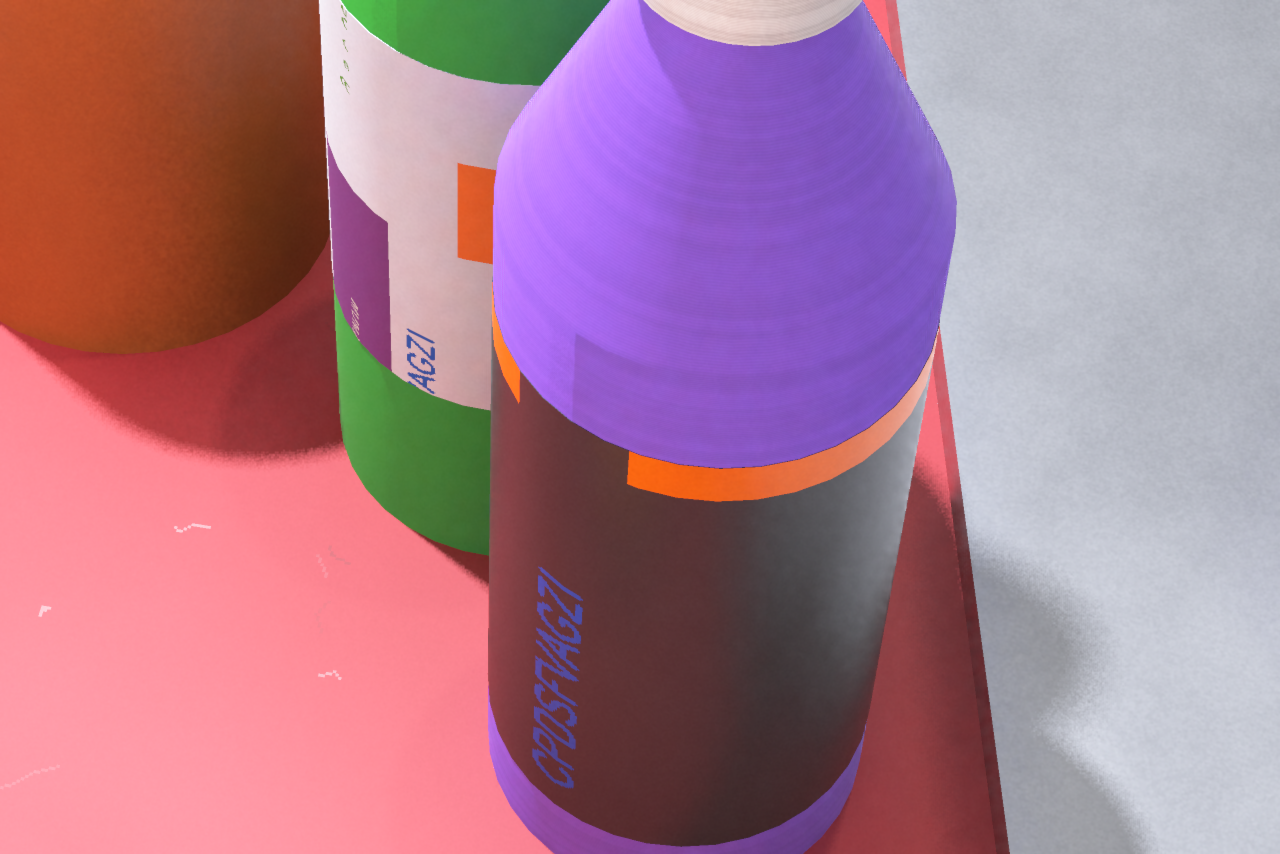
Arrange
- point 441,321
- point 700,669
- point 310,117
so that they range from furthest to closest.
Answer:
point 310,117
point 441,321
point 700,669

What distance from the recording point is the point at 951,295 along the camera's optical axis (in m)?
0.58

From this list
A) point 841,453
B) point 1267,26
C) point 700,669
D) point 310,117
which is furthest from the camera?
point 1267,26

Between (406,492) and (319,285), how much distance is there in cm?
5.4

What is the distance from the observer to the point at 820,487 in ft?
1.45

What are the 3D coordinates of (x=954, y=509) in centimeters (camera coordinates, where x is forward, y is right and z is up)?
(56.6, 5.2, -1.4)

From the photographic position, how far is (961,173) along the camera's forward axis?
59.9cm

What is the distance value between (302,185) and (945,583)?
12.7cm

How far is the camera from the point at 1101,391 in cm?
57.2

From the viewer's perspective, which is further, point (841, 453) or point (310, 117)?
point (310, 117)

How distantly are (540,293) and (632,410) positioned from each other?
19mm

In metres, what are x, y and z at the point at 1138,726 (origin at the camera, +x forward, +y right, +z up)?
(0.533, 0.078, -0.047)

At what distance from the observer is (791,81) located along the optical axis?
40.1 cm

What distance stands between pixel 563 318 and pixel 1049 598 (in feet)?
0.49

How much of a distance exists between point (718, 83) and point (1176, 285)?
0.672 ft

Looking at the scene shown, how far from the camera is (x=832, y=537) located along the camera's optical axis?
1.492ft

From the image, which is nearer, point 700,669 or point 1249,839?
point 700,669

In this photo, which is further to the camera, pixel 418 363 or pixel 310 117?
pixel 310 117

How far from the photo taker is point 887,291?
422 millimetres

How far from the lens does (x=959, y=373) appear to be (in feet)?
1.88

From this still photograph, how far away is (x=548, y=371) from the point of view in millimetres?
434

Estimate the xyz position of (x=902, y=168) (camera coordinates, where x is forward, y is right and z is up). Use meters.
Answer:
(0.419, 0.032, 0.032)

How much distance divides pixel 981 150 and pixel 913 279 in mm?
183
